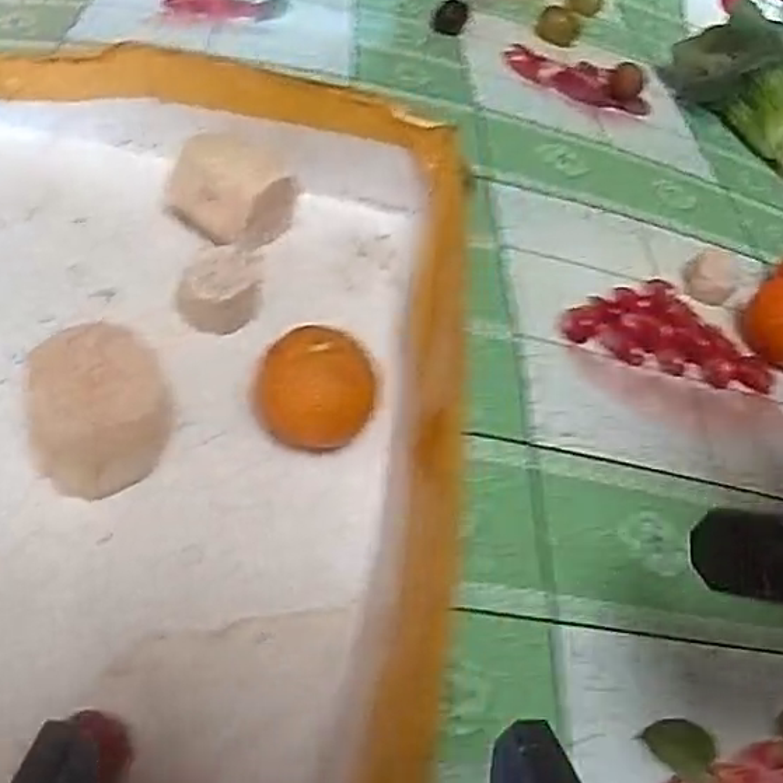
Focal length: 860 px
Suppose a fan blew on the beige chunk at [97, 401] from the side that faces the centre of the picture. Which way would it get pushed, right or left?
Left
In the camera's view, which way would the orange at [315, 394] need to slide to line up with the beige chunk: right or left?
Left
